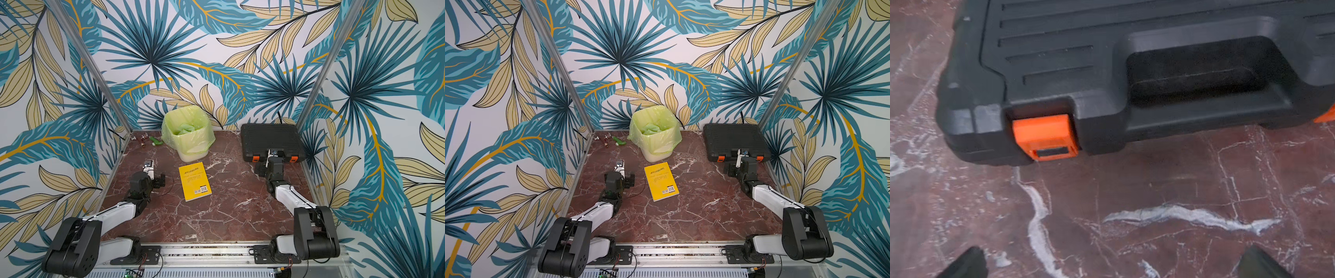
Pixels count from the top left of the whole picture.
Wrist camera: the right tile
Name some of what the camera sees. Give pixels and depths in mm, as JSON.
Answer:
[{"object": "black tool case", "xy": [1190, 12], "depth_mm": 187}]

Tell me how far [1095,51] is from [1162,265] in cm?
14.9

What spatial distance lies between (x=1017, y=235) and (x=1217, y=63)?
197 mm

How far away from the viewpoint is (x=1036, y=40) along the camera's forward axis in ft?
0.597

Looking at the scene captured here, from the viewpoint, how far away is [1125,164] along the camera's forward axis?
228 millimetres

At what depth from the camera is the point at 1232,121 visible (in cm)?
19.2

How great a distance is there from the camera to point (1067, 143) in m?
0.185

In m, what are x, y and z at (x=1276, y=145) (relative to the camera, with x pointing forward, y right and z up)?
(0.228, 0.140, -0.004)

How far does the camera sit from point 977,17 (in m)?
0.195

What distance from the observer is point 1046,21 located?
189 millimetres

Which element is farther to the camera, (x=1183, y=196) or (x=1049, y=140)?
(x=1183, y=196)

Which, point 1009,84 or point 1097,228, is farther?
point 1097,228

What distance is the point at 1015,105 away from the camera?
0.537 ft

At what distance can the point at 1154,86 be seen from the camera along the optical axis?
0.213 meters

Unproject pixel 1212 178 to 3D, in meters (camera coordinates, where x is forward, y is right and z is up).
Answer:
(0.220, 0.081, -0.028)

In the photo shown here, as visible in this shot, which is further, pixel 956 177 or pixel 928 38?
pixel 928 38

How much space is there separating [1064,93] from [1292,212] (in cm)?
19.0

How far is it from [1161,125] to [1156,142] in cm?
5.0
